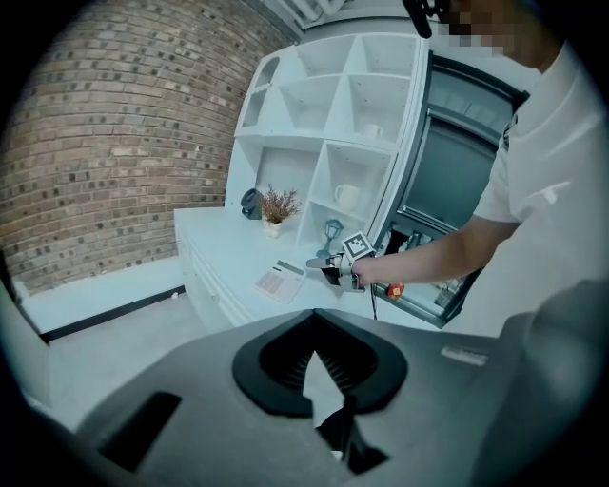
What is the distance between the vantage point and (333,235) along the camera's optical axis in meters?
0.612

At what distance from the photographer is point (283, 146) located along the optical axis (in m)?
0.827

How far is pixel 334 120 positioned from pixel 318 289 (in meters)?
0.673

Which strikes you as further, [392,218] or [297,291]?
[392,218]

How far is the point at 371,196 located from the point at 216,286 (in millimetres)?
797

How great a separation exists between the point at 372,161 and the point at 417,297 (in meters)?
1.282

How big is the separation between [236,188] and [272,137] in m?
0.499

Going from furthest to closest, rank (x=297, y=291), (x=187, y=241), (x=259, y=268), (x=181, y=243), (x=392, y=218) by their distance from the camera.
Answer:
(x=392, y=218)
(x=181, y=243)
(x=187, y=241)
(x=259, y=268)
(x=297, y=291)

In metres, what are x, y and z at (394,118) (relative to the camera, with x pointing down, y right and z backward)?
(-0.631, 0.442, -0.530)

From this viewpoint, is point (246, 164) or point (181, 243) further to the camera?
point (246, 164)

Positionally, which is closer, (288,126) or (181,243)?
(181,243)

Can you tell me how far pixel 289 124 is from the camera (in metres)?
0.771

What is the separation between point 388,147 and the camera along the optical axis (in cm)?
40.0

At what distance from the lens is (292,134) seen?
0.586m

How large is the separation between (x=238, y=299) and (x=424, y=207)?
1211mm

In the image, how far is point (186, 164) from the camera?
0.721 m

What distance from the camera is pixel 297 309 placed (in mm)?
373

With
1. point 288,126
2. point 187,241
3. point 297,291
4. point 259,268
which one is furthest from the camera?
point 288,126

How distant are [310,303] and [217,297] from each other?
32.2 cm

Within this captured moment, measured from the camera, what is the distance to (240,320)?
371 millimetres

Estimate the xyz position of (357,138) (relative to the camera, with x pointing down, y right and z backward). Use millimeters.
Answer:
(-384, 183, -450)

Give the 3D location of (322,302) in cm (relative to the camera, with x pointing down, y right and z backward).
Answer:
(18.9, 4.4, -41.9)

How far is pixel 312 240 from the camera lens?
74.6 cm
